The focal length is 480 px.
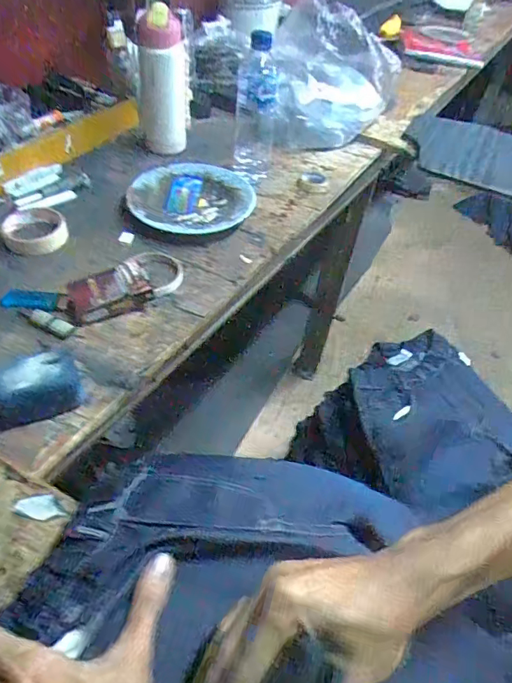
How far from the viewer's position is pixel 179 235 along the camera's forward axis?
0.698 metres

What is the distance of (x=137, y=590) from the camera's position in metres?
0.332

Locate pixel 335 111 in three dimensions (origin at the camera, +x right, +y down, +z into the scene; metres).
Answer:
(0.152, -0.441, 0.915)

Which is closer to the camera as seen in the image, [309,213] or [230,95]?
[309,213]

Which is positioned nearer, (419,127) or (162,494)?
(162,494)

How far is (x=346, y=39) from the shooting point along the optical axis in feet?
2.864

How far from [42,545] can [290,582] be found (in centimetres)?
20.9

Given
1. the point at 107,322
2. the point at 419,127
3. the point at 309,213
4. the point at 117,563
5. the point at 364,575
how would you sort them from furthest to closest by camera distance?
the point at 419,127, the point at 309,213, the point at 107,322, the point at 117,563, the point at 364,575

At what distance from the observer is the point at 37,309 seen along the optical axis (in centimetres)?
57.8

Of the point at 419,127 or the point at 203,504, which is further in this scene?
the point at 419,127

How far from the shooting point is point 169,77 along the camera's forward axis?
0.815 meters

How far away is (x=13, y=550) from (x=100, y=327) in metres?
0.269

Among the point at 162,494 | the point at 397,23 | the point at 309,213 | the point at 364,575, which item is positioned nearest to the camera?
the point at 364,575

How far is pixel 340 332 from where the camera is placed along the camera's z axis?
1.809 meters

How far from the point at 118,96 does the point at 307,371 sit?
0.999 meters

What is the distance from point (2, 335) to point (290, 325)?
1.090m

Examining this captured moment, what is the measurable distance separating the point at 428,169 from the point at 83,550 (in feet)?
3.709

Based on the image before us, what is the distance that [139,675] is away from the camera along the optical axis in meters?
0.292

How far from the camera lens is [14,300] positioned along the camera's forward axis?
58.9 centimetres

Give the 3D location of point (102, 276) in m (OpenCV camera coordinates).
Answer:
(-0.191, -0.080, 0.593)

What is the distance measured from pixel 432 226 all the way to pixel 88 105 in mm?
1336

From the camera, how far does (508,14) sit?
189.8 centimetres

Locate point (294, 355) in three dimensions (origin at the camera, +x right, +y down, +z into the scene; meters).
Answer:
(0.127, 0.047, 1.573)
